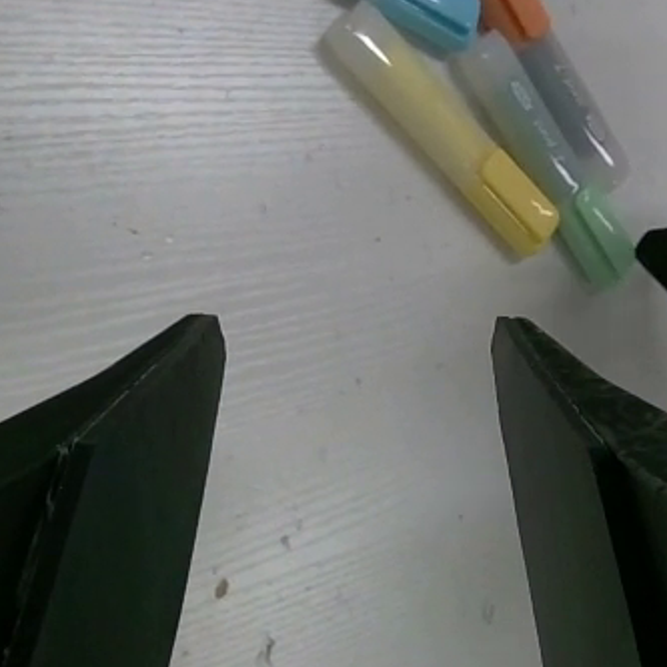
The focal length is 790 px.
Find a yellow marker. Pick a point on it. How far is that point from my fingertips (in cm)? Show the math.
Where the fingertips would meet: at (355, 331), depth ≈ 14.9 cm
Yellow marker: at (365, 43), depth ≈ 28.1 cm
Ahead = object depth - fingertip depth = 28.1 - 14.9 = 13.2 cm
Right of the fingertips ≈ -0.2 cm
Down from the fingertips ≈ -8.9 cm
Straight-line distance = √(ahead² + right² + down²) = √(13.2² + (-0.2)² + (-8.9)²) = 15.9 cm
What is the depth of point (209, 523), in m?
0.245
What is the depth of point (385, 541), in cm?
27.6
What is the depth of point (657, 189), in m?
0.366
